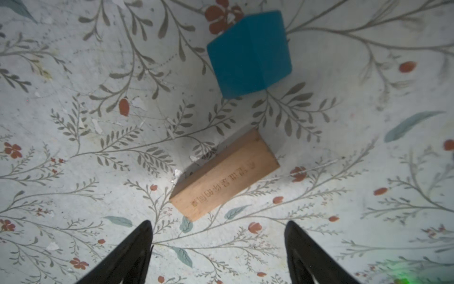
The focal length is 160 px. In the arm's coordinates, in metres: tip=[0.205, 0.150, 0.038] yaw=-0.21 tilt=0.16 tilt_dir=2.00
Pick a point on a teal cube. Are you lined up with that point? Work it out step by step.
Teal cube: at (249, 54)
Spot straight below the gripper: (219, 206)
Offset right in the picture ≈ 0.014 m
Offset up in the picture ≈ 0.089 m
Picture right, in the arm's axes = (cos(yaw), sin(yaw)) = (cos(-0.21), sin(-0.21)) = (0.978, -0.208)
Picture up, in the arm's axes = (-sin(yaw), cos(yaw)) = (0.208, 0.978)
Move = offset right × picture right + offset up × picture up = 0.014 × (0.978, -0.208) + 0.089 × (0.208, 0.978) = (0.032, 0.084) m
Target = tip + move = (0.205, 0.150) + (0.032, 0.084) = (0.237, 0.234) m
Distance to move = √(0.032² + 0.084²) = 0.090 m
Lined up (within 0.02 m)? 0.090 ≥ 0.02, so no
